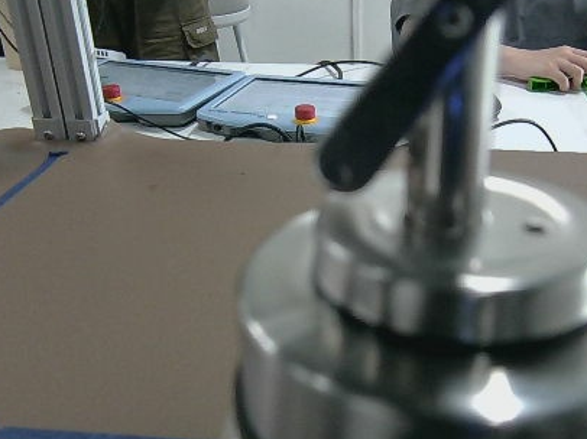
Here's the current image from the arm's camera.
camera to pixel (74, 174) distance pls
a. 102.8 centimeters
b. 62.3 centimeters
b
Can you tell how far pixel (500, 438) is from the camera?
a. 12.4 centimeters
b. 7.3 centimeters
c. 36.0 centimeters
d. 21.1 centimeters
a
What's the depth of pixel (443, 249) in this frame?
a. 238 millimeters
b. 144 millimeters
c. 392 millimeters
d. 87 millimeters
b
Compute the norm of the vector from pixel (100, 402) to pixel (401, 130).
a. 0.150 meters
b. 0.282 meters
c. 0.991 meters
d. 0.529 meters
b
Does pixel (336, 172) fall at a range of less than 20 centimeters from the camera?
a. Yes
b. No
a
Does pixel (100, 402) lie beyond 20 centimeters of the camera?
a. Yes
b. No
a
